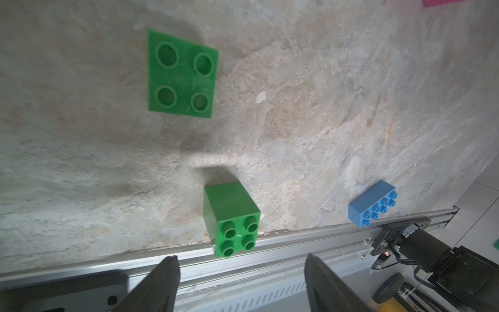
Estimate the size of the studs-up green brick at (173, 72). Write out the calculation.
True size ≈ 3.1 cm
Opposite edges: (149, 70), (215, 78)
Size in the image = √((215 − 149)² + (78 − 70)²) = 66 px
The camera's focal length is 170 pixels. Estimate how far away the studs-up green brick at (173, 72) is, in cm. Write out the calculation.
Distance from the camera = focal length × true size / size in the image = 170 × 3.1 / 66 = 8.0 cm
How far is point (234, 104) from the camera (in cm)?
11.6
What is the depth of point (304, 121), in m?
0.14
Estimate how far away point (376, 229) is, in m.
0.32
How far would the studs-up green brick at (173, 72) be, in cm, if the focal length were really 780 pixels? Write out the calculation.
Distance from the camera = focal length × true size / size in the image = 780 × 3.1 / 66 = 36.6 cm
